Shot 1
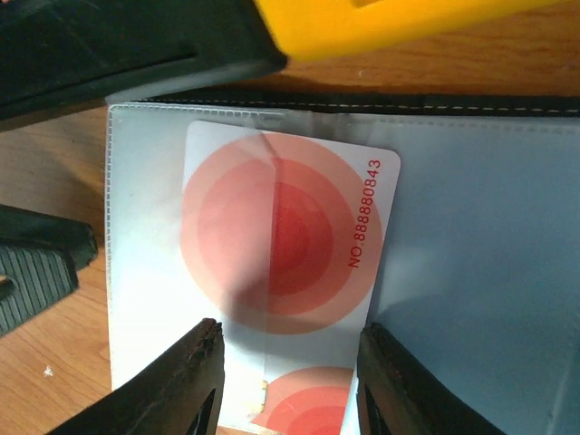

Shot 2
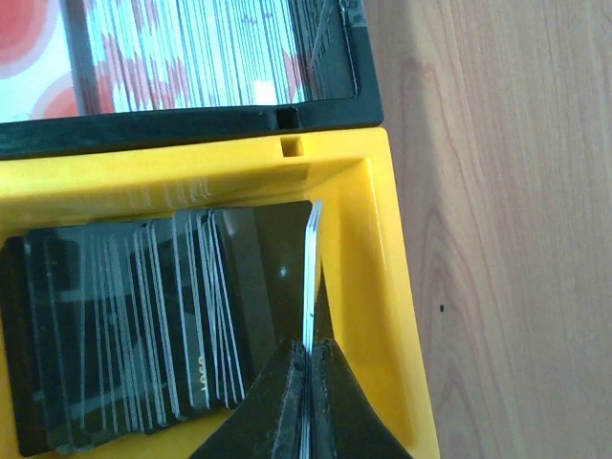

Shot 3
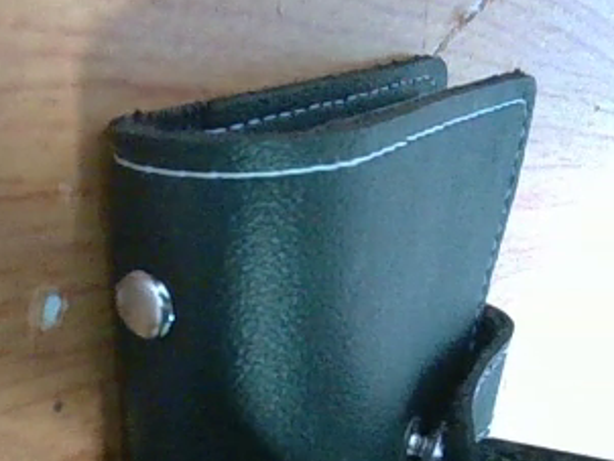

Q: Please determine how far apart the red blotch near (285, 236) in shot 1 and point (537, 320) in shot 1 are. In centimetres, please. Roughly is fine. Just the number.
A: 6
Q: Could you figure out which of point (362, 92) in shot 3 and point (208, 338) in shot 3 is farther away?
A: point (362, 92) in shot 3
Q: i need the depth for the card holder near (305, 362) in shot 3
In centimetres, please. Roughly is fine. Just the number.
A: 8
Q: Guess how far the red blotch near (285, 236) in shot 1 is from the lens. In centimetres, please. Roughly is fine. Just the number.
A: 9
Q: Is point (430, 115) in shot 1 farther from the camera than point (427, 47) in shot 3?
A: no
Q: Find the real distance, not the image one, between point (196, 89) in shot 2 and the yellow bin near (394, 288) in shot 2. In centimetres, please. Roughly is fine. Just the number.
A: 12
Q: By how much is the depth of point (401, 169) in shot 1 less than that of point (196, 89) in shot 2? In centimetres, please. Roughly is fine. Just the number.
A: 8
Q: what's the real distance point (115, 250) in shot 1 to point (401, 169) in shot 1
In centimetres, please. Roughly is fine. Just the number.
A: 9
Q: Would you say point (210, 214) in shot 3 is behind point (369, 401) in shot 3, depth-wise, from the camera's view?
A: no
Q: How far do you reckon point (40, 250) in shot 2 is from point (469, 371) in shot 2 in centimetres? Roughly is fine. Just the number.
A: 23
